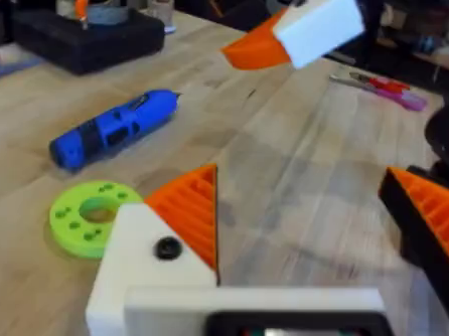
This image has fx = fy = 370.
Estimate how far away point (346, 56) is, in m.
1.730
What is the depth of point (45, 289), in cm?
29.7
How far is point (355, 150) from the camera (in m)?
0.575
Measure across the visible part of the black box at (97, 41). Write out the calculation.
Physical size: about 26.6 cm
Edge pixels: (17, 42), (163, 41)
Size in the image = sqrt((163 - 17)^2 + (42 - 41)^2) = 146 px
